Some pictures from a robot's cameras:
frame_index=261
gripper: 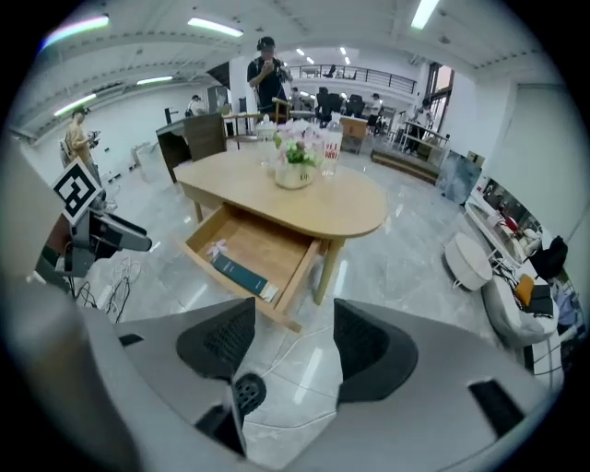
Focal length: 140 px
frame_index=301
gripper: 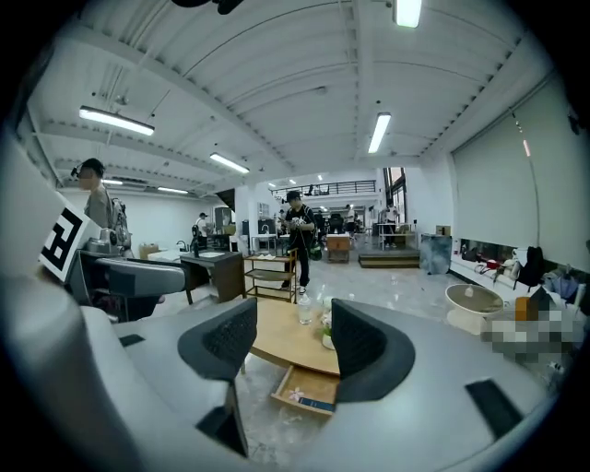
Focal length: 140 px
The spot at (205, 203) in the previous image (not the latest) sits 0.550 meters from the camera.
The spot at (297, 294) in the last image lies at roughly 2.044 meters from the camera.
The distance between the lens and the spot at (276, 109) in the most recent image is 1.709 meters.
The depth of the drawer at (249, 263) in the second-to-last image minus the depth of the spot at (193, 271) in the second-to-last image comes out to -0.312 meters.
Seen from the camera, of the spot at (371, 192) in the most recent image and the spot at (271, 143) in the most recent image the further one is the spot at (371, 192) in the most recent image.
